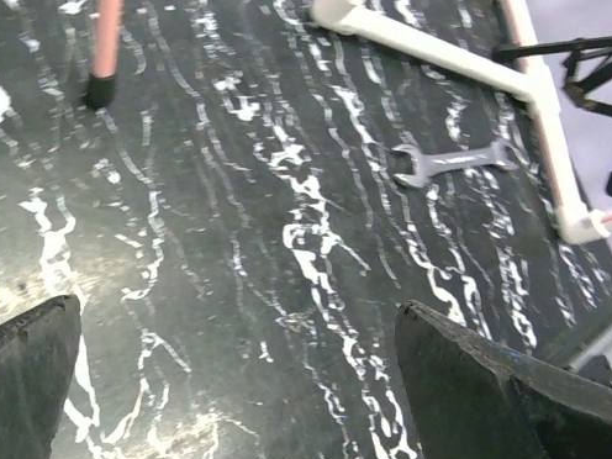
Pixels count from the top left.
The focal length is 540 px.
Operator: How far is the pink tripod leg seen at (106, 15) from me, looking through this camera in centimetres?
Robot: 30.4
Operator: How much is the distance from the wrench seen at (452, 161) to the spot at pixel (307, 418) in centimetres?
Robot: 33.5
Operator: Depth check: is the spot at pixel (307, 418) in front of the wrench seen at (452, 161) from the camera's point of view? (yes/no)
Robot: Yes.
